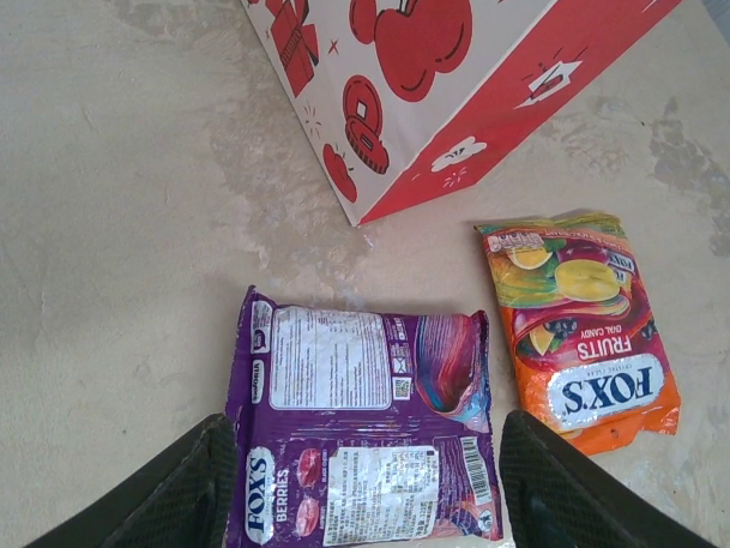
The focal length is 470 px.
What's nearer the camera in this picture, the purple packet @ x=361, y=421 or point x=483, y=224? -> the purple packet @ x=361, y=421
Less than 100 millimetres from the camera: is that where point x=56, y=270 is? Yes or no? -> no
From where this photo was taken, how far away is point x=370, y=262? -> ~305 millimetres
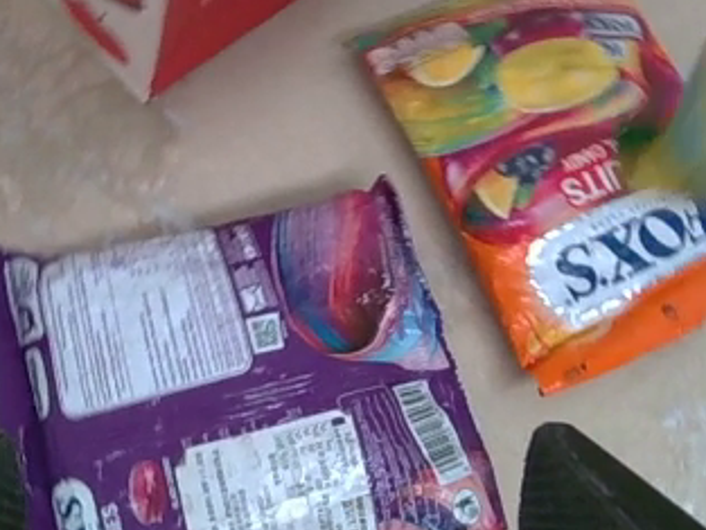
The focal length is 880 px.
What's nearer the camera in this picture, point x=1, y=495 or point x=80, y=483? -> point x=1, y=495
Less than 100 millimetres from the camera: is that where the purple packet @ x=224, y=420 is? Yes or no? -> no
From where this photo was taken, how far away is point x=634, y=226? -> ~350 millimetres
